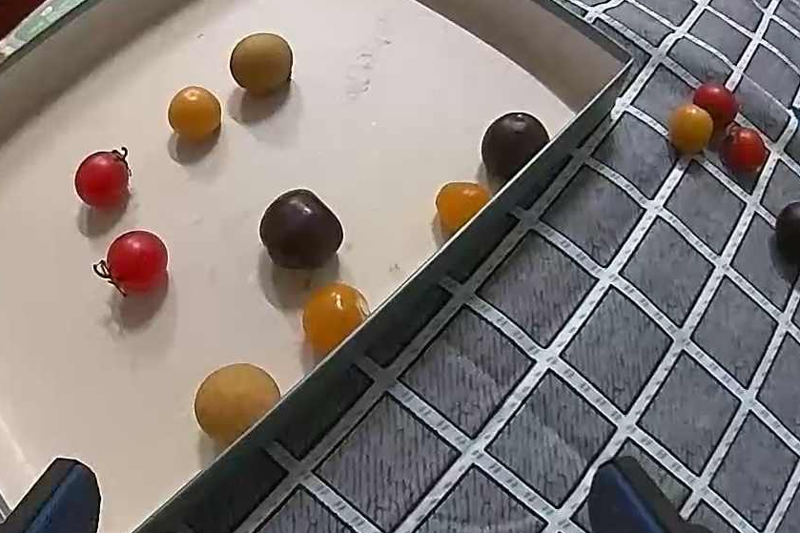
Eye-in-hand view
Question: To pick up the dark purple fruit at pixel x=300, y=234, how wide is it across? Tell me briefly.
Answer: Approximately 2.8cm.

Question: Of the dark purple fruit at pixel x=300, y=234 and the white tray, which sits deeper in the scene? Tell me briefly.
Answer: The white tray.

